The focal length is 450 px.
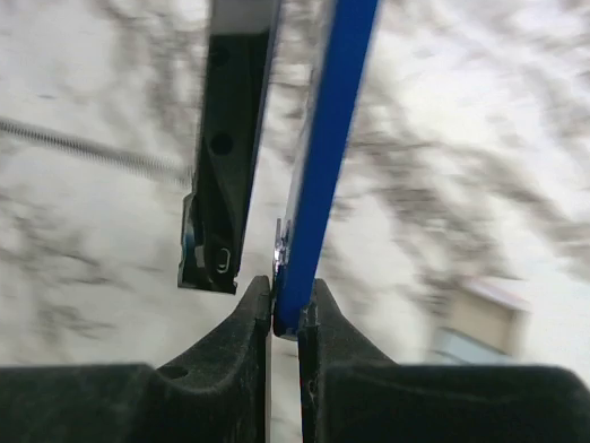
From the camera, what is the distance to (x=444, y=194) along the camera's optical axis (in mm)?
270

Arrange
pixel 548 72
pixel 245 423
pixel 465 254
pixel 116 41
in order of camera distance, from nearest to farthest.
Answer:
pixel 245 423 → pixel 465 254 → pixel 116 41 → pixel 548 72

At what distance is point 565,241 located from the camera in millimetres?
268

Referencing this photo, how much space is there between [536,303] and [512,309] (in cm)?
1.7

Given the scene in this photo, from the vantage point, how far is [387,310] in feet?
0.79

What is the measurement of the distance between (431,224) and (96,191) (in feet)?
0.63

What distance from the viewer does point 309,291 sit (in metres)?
0.11

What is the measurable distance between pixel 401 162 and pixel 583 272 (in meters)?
0.13

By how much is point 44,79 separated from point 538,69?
1.078 ft

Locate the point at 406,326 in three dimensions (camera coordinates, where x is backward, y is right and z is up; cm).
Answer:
(-23.8, 6.0, -5.7)

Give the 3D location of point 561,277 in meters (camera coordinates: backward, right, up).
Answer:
(-0.259, 0.160, -0.034)

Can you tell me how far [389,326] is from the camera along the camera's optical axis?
23.7 centimetres

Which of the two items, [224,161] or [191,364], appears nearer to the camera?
[191,364]

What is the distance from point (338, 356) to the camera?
8.1cm

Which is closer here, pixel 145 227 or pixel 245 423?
pixel 245 423

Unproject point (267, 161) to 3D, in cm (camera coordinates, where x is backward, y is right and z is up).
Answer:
(-26.4, -1.6, 3.6)

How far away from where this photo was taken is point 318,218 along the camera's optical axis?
0.10 metres

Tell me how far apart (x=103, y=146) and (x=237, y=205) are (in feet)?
0.56

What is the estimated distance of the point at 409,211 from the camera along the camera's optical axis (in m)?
0.26

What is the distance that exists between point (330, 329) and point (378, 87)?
23.1cm

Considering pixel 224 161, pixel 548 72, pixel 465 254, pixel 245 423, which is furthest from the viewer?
pixel 548 72

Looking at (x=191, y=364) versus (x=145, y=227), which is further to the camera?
(x=145, y=227)

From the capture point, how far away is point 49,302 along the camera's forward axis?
224 millimetres
